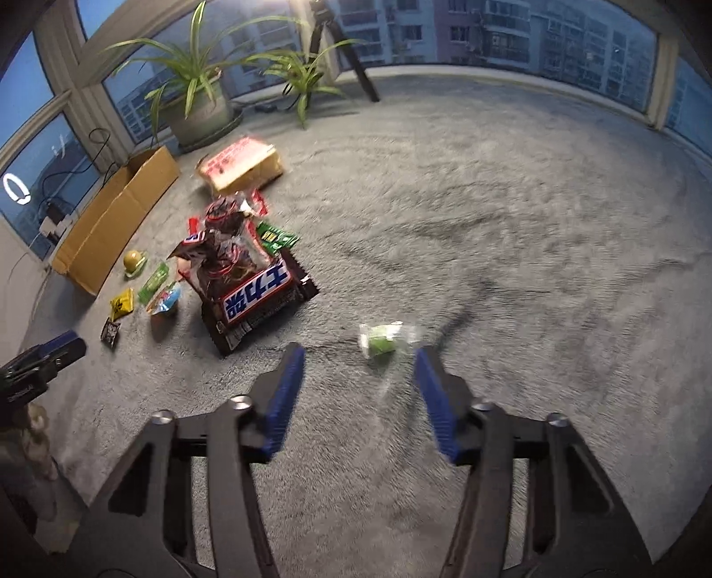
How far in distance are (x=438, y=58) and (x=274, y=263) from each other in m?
0.558

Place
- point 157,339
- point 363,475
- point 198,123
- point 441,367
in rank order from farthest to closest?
point 198,123 > point 157,339 > point 363,475 > point 441,367

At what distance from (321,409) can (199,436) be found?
9.7 cm

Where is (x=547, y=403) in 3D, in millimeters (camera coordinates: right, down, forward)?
(115, 74, 124)

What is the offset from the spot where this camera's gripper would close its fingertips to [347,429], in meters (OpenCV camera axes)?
(-0.007, 0.049, 0.012)

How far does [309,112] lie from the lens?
1.290ft

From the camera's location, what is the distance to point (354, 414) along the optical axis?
146 mm

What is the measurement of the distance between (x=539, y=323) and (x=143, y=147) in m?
0.986

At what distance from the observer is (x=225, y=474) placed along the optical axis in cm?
4.6

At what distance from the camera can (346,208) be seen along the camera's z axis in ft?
0.781

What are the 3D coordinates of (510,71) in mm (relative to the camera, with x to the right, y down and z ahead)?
(333, -457, 395)

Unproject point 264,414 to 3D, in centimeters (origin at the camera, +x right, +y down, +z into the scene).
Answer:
(-2.8, 4.0, 7.1)

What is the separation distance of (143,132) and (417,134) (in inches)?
33.35

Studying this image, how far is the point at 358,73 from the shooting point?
34.0cm

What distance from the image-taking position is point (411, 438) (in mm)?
133

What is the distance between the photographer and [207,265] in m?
0.183

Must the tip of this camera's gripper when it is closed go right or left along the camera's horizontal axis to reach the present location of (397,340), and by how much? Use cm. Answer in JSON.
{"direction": "right", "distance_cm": 2.3}

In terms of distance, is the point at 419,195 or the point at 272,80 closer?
the point at 419,195

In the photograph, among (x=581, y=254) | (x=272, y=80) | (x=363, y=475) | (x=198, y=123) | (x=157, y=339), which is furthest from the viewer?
(x=272, y=80)

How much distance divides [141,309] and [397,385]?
0.857 feet

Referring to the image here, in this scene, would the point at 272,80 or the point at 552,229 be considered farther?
the point at 272,80

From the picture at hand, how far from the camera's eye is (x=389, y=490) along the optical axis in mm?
117

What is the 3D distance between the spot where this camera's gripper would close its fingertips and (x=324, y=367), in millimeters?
45

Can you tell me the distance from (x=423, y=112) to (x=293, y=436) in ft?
1.337

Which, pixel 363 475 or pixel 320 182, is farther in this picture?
pixel 320 182

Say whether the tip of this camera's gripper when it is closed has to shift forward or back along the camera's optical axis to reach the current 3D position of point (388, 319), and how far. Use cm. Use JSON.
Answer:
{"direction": "forward", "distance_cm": 4.6}

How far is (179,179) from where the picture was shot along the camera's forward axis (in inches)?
14.13
